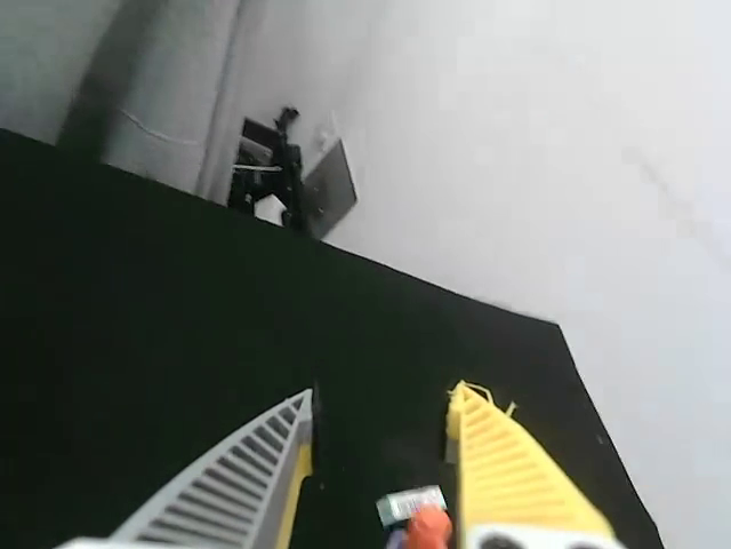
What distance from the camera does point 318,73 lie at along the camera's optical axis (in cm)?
166.6

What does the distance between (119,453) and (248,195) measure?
1205mm

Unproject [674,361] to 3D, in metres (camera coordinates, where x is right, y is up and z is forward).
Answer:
(0.401, -0.114, 0.650)

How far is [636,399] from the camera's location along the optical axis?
0.671 metres

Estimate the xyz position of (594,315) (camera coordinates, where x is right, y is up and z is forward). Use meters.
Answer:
(0.346, -0.064, 0.748)

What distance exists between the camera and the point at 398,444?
444 millimetres

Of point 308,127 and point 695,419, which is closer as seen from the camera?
point 695,419

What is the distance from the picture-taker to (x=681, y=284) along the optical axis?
669mm

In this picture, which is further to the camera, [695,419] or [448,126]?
[448,126]

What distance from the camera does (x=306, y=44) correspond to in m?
1.609

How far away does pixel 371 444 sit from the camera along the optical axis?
16.82 inches

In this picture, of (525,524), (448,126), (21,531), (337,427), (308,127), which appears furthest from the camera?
(308,127)

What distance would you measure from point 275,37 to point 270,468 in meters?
1.699

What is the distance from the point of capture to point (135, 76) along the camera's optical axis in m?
0.630

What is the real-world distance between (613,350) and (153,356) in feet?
1.997

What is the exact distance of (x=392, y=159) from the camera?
1.242 meters

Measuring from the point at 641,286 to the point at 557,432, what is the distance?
0.250 m

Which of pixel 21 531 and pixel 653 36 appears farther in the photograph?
pixel 653 36

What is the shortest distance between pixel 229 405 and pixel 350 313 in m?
0.169

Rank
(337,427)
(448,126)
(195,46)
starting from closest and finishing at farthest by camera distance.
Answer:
1. (337,427)
2. (195,46)
3. (448,126)

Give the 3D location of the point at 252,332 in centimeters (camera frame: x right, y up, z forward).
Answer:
(-8.0, -5.0, 41.9)

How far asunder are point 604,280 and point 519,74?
46.8 cm

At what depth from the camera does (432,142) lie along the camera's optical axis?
3.752 feet
